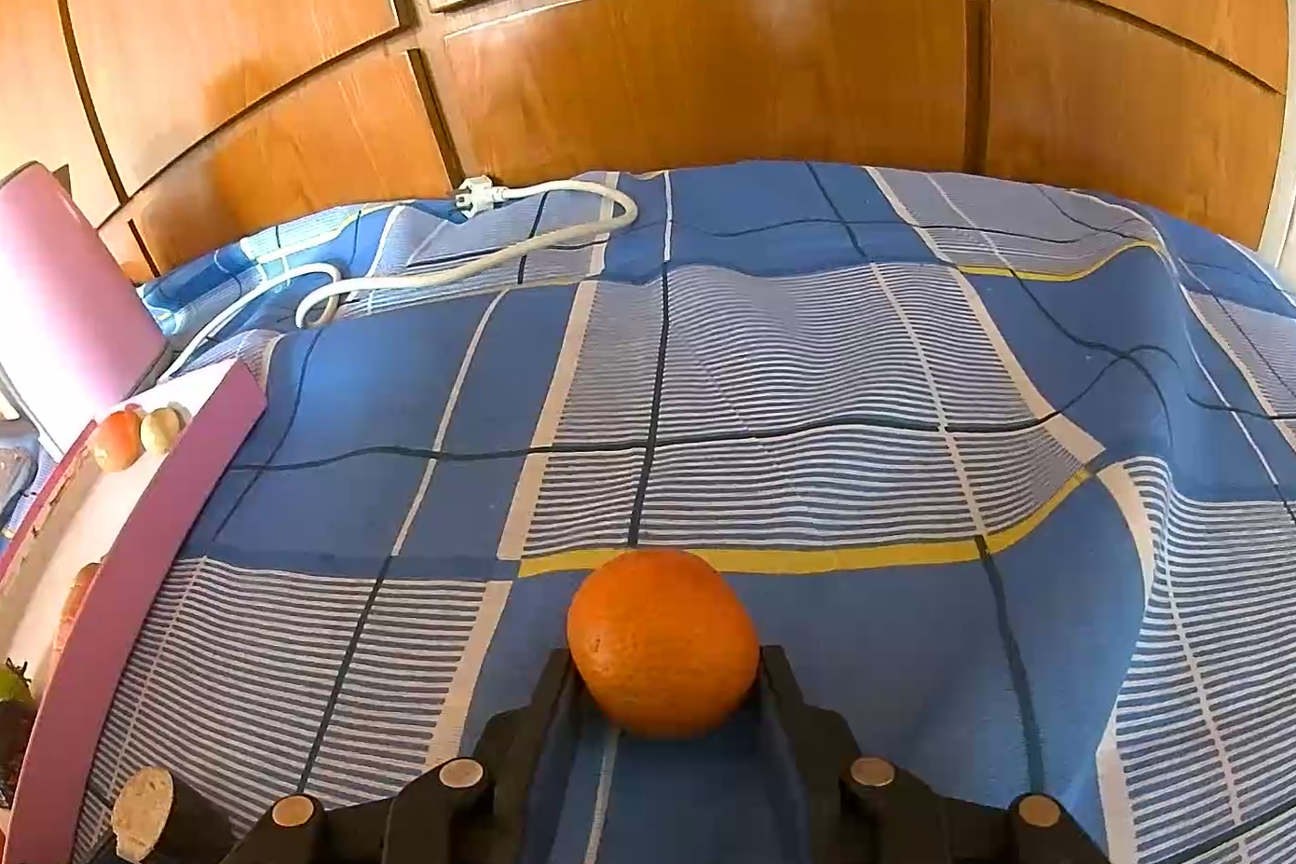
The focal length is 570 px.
real distance the orange @ <663, 644> to the blue checked blanket @ <1061, 501> (cm)	11.1
width of the orange @ <663, 644> in scene (cm)	3.4
farther of the orange @ <663, 644> and the blue checked blanket	blue checked blanket
